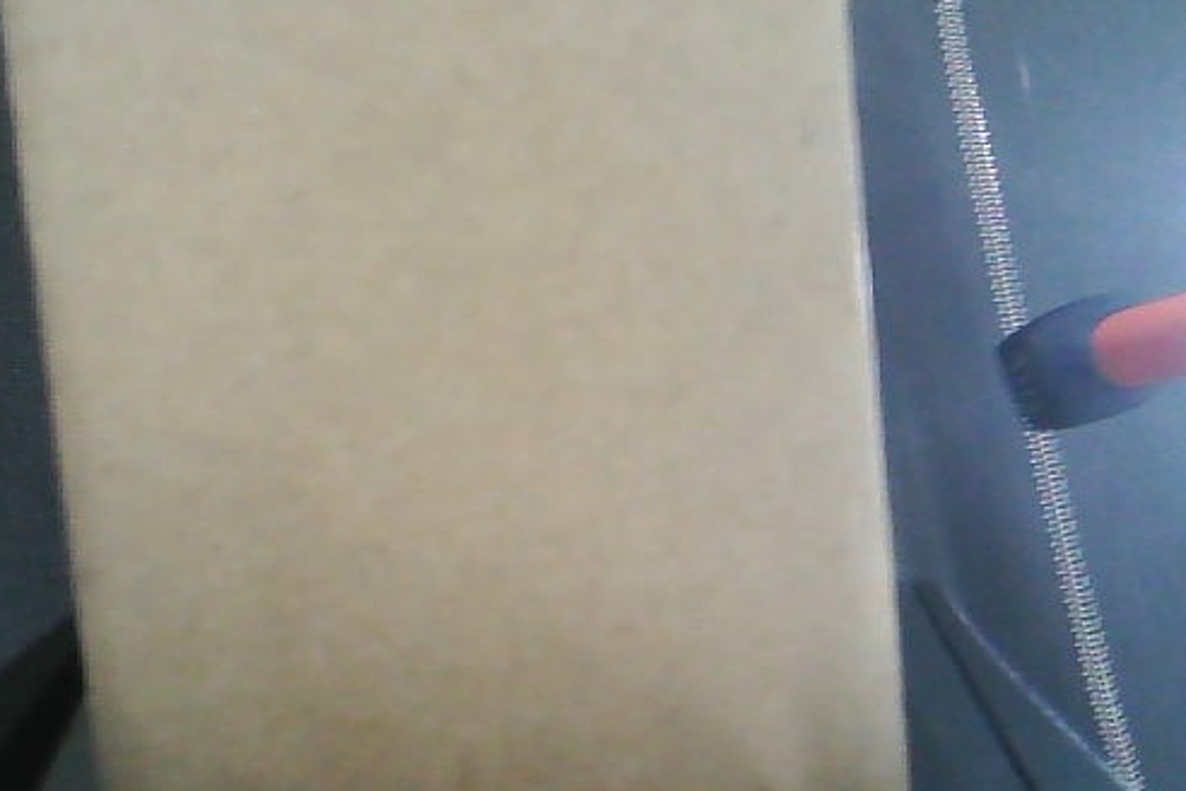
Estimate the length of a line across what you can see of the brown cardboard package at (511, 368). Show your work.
Physical size ≈ 5.0 cm
Edges: (57, 405), (867, 340)
Size in the image = √((867 − 57)² + (405 − 340)²) = 813 px
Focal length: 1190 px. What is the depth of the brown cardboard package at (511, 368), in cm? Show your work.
Distance from the camera = focal length × physical size ÷ size in the image = 1190 × 5.0 ÷ 813 = 7.3 cm
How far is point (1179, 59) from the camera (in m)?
0.721
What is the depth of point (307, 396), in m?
0.073
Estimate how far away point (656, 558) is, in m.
0.073
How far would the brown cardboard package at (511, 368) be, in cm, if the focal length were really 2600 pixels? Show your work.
Distance from the camera = focal length × physical size ÷ size in the image = 2600 × 5.0 ÷ 813 = 16.0 cm
